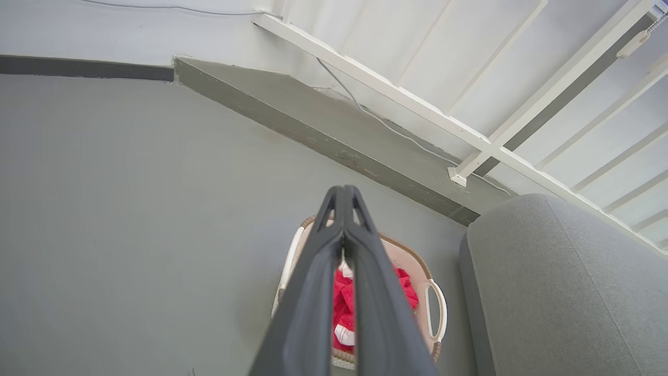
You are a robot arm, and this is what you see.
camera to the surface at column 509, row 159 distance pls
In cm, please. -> I'd say 86.3 cm.
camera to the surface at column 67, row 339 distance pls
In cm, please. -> I'd say 32.7 cm.
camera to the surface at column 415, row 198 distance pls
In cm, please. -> I'd say 87.3 cm.
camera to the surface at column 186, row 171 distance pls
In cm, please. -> I'd say 57.9 cm.
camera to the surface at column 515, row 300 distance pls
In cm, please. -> I'd say 48.1 cm.
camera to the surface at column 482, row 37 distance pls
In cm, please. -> I'd say 85.8 cm.
